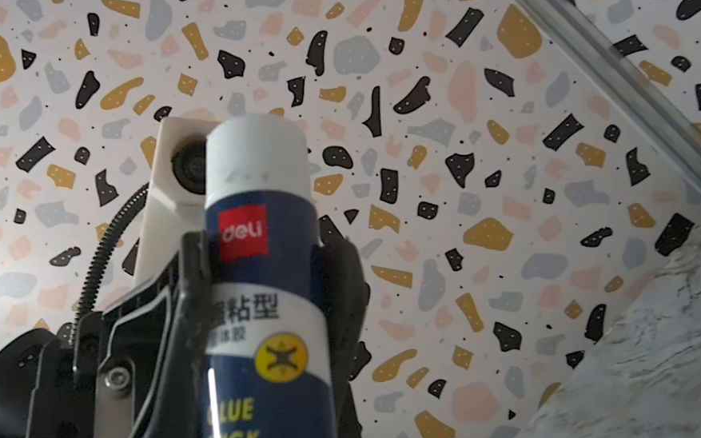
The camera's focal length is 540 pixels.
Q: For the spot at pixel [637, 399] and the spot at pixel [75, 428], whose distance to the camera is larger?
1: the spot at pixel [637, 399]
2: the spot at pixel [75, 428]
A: 1
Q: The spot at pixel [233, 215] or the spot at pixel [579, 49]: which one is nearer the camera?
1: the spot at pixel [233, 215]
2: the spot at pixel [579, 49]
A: 1
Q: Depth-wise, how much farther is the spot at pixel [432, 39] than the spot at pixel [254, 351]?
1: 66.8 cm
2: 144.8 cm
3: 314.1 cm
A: 1
